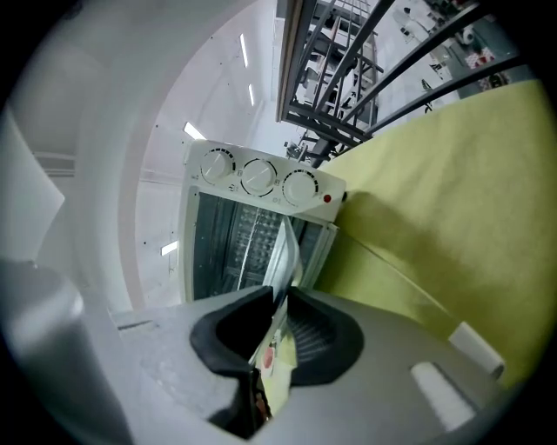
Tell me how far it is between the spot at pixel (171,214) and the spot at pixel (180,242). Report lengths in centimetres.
372.6 cm
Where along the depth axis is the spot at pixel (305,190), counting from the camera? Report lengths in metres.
0.184 m
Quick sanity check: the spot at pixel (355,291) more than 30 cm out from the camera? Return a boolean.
False
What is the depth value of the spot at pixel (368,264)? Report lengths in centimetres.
13.5 cm
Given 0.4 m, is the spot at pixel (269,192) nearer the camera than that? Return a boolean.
True
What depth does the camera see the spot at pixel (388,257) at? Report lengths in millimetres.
110 mm
